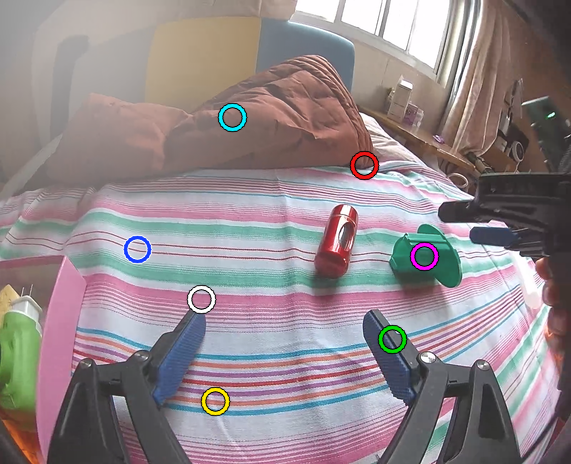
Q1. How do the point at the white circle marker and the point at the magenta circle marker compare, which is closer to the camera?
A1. Of the point at the white circle marker and the point at the magenta circle marker, the one in front from the camera's view is the point at the white circle marker.

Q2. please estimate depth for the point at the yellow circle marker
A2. The range from the camera to the point at the yellow circle marker is 86 millimetres.

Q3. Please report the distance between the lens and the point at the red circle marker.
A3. In this image, the depth of the point at the red circle marker is roughly 330 millimetres.

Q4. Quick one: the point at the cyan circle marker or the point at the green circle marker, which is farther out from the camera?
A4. Given the point at the green circle marker and the point at the cyan circle marker, the farther one from the lens is the point at the cyan circle marker.

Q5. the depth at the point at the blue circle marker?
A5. The range from the camera to the point at the blue circle marker is 136 millimetres.

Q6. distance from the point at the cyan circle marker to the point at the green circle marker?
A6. The distance separating the point at the cyan circle marker and the point at the green circle marker is roughly 240 millimetres.

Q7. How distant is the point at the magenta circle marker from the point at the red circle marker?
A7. Between the point at the red circle marker and the point at the magenta circle marker, the distance is 229 millimetres.

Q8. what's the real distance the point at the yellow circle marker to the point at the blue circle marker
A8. Measured in 3D, the distance from the point at the yellow circle marker to the point at the blue circle marker is 117 millimetres.

